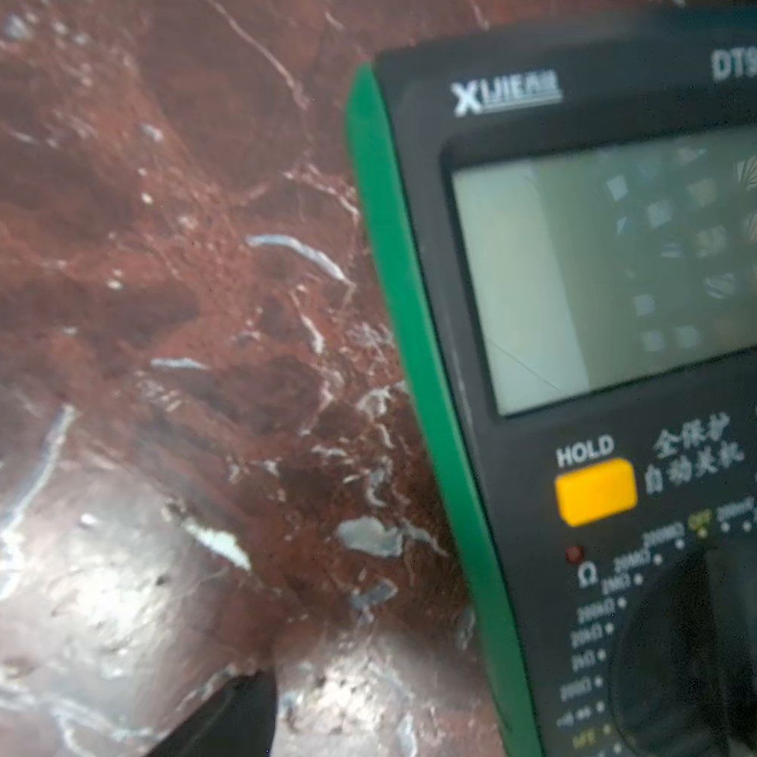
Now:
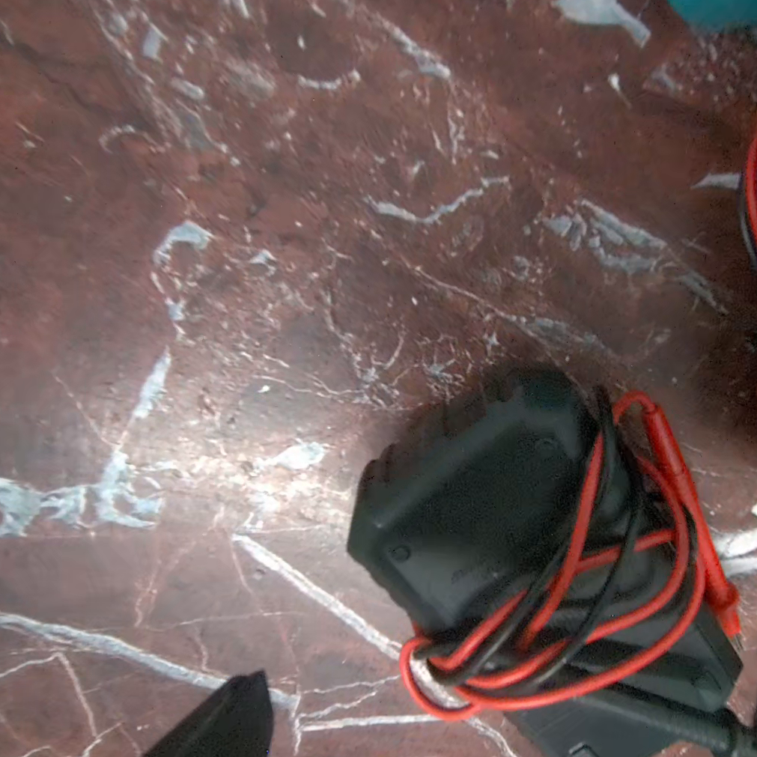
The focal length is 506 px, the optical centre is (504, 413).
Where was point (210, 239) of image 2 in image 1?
out of view
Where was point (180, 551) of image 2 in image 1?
out of view
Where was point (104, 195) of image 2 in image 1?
out of view
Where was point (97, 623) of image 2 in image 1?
out of view
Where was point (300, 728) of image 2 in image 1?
out of view
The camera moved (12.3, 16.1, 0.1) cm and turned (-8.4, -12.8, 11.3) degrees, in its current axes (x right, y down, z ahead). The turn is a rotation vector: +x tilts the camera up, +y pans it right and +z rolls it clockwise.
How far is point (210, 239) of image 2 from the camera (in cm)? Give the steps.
Same point in image 1: out of view, so can't triangulate
Depth ~ 13.7 cm
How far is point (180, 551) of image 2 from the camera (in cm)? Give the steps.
Same point in image 1: out of view, so can't triangulate
Depth ~ 15.7 cm
